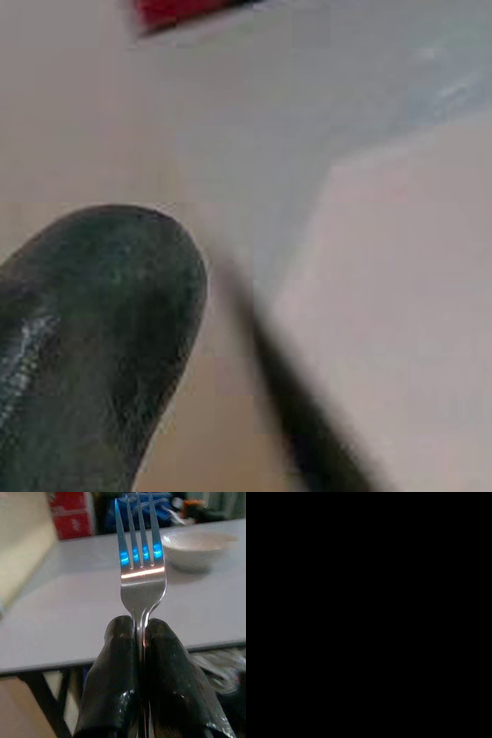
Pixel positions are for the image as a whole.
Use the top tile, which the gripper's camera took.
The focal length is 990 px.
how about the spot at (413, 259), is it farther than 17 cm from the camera Yes.
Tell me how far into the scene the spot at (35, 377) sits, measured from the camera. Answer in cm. The camera is 7.3 cm from the spot at (35, 377).
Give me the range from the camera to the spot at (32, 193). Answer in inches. Roughly 12.6 in.
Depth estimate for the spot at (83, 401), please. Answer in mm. It's 81 mm away.
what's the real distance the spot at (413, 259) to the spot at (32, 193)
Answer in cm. ~16.8 cm
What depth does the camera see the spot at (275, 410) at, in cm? I'd estimate 39.2 cm.
